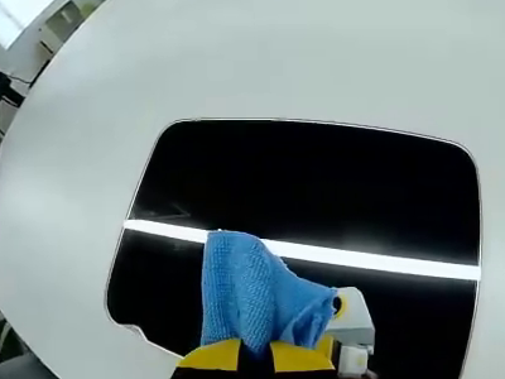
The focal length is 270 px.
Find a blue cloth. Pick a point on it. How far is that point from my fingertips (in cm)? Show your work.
Where the fingertips would meet: pixel (262, 330), depth ≈ 12.8 cm
Blue cloth: pixel (258, 303), depth ≈ 10.6 cm
Forward = object depth − fingertip depth = 10.6 − 12.8 = -2.2 cm
Right of the fingertips ≈ -0.4 cm
Down from the fingertips ≈ -2.2 cm
Distance = √(forward² + right² + down²) = √((-2.2)² + (-0.4)² + (-2.2)²) = 3.1 cm
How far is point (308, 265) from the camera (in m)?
0.134
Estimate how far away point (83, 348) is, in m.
0.170
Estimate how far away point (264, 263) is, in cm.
11.4
